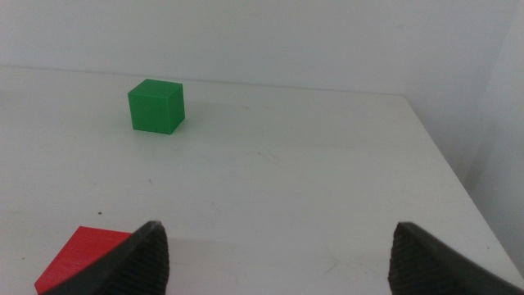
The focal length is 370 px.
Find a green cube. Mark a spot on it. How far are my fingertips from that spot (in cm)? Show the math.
Where the fingertips would meet: pixel (282, 245), depth ≈ 11.9 cm
Green cube: pixel (155, 97), depth ≈ 46.3 cm
Forward = object depth - fingertip depth = 46.3 - 11.9 = 34.4 cm
Right of the fingertips ≈ -13.9 cm
Down from the fingertips ≈ -9.3 cm
Distance = sqrt(forward^2 + right^2 + down^2) = sqrt(34.4^2 + (-13.9)^2 + (-9.3)^2) = 38.2 cm
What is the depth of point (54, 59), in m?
0.65
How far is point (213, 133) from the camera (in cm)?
49.7
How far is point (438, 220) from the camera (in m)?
0.37
